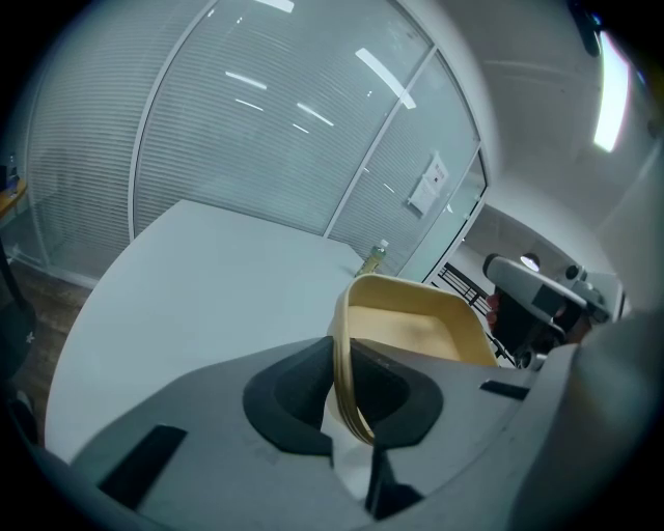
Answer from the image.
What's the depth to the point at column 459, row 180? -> 47.1 in
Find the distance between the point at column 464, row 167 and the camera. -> 44.0 in
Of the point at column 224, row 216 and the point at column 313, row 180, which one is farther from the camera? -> the point at column 313, row 180
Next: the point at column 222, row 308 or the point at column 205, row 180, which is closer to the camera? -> the point at column 222, row 308
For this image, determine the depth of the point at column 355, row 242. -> 44.3 in
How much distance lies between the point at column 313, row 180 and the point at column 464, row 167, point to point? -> 59.3 in
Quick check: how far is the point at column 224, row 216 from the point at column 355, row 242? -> 32.7 in
